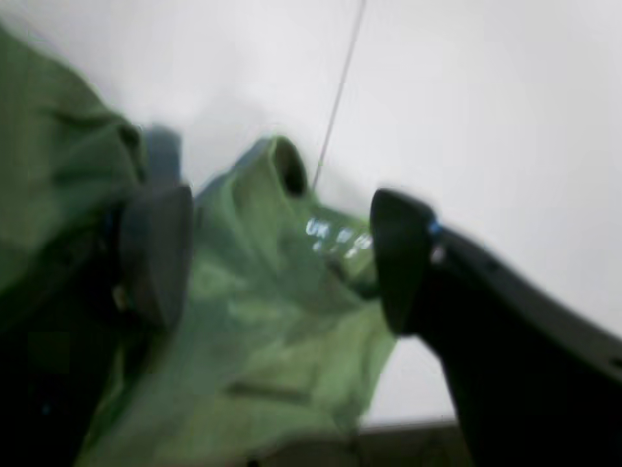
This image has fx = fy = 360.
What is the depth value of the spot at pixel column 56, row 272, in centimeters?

6.5 cm

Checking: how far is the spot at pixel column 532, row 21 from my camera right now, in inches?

7.6 in

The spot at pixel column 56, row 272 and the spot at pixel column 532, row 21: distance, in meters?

0.238 m

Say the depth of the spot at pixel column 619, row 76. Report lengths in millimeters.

229 mm

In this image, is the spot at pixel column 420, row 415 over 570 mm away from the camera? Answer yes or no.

no

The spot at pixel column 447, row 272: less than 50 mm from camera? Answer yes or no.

no

